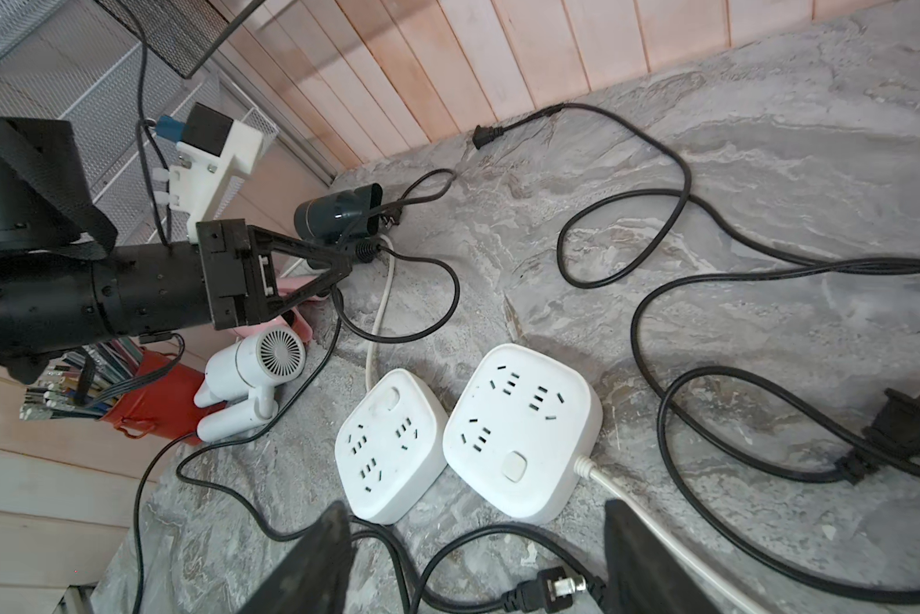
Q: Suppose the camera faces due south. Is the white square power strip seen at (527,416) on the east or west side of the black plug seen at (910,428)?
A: east
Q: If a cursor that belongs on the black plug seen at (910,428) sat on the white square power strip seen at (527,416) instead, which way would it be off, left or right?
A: left
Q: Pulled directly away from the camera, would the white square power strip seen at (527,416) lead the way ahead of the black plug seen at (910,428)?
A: yes
